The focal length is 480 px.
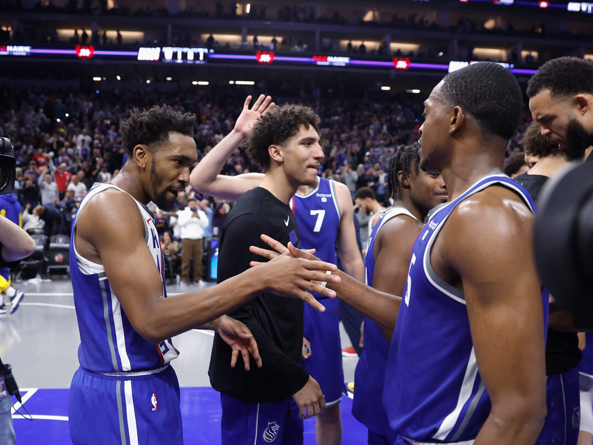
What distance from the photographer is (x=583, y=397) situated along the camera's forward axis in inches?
131

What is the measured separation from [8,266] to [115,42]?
25121 mm

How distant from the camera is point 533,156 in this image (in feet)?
9.84

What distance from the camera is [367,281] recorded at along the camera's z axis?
262cm

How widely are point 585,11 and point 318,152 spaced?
3214 centimetres

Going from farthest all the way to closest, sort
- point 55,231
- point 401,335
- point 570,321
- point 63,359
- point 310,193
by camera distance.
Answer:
point 55,231
point 63,359
point 310,193
point 570,321
point 401,335

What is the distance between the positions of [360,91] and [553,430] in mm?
25504

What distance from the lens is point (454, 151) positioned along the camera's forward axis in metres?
1.50

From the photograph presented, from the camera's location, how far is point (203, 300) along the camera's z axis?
1.68 metres

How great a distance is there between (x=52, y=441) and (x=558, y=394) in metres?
3.41

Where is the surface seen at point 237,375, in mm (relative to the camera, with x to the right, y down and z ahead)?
(-267, 690, 2146)

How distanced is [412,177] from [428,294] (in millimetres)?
1431

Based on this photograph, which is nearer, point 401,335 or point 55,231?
point 401,335

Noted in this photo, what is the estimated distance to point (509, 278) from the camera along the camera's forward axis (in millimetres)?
1129

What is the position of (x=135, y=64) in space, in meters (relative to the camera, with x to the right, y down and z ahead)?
(-8.04, -7.90, 23.74)

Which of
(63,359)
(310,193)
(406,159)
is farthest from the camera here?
(63,359)

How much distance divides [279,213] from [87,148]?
592 inches

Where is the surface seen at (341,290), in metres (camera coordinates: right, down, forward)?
(0.18, 0.26, 1.86)

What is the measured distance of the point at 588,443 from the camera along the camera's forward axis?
3103 millimetres

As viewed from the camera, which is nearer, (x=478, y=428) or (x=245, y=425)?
(x=478, y=428)

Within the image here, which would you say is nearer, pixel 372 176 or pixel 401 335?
pixel 401 335

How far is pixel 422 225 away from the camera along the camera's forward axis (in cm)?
246

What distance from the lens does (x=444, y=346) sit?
4.39 feet
